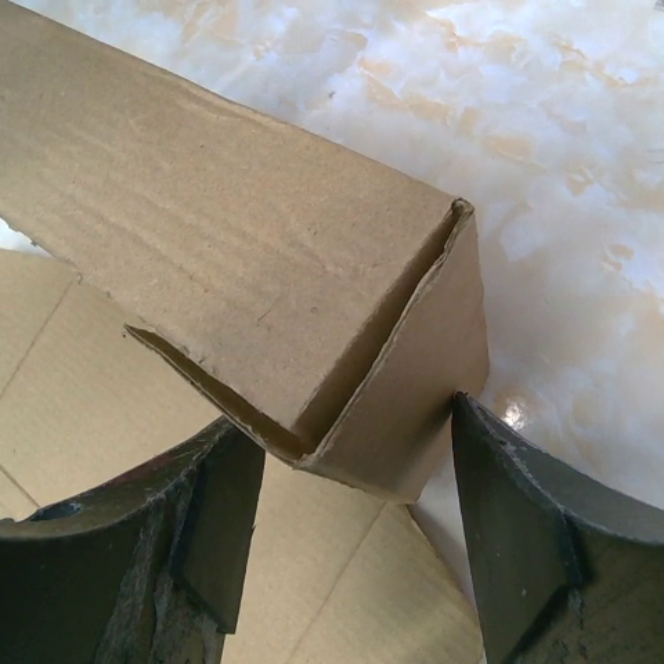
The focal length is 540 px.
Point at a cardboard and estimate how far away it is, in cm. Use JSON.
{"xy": [295, 273], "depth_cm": 9.4}
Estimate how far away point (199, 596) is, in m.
0.089
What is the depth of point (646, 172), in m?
0.172
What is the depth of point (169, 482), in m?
0.087
